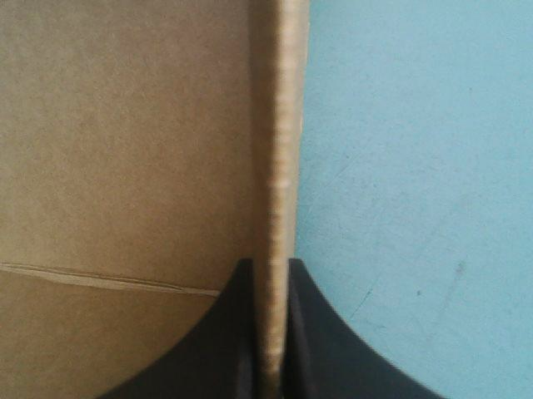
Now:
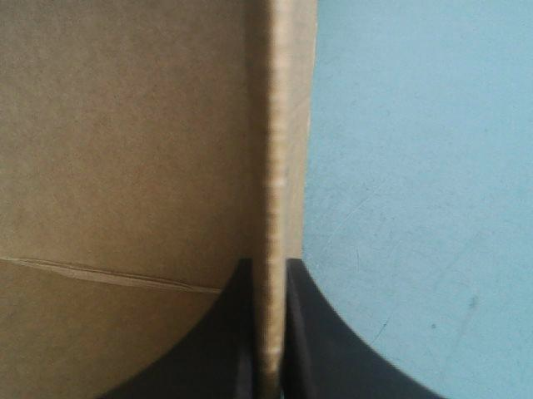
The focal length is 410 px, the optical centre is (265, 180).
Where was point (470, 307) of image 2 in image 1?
[457, 272]
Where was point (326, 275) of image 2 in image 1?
[307, 246]
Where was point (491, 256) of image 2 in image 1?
[478, 219]
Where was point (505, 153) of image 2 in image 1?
[492, 113]
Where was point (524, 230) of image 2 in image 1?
[512, 192]
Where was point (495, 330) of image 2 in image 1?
[484, 295]
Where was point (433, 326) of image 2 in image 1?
[418, 292]
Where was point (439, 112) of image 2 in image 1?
[421, 74]
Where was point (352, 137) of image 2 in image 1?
[331, 104]
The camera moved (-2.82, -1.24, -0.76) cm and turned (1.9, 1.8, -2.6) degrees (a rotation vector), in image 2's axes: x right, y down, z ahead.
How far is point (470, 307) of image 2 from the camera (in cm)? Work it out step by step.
Same point in image 1: (457, 272)
Lens distortion: small
Corrected for the turn = (457, 272) rotated by (-1.9, -1.8, 2.6) degrees = (438, 293)
Disparity in x = 438 - 470 = -32 px
Pixels from centre = 438 - 265 = 173 px
Depth = (focal length * move right - pixels from centre * move ahead) / disparity = (410 * (-2.82) - 173 * (-0.76)) / (-32) = (-1156.2 - (-131.48)) / (-32) = -1024.72 / (-32) = 32.0 cm
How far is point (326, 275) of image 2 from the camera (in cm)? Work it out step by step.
Same point in image 1: (307, 246)
Lens distortion: small
Corrected for the turn = (307, 246) rotated by (-1.9, -1.8, 2.6) degrees = (291, 261)
Disparity in x = 291 - 326 = -35 px
Pixels from centre = 291 - 265 = 26 px
Depth = (focal length * move right - pixels from centre * move ahead) / disparity = (410 * (-2.82) - 26 * (-0.76)) / (-35) = (-1156.2 - (-19.76)) / (-35) = -1136.44 / (-35) = 32.5 cm
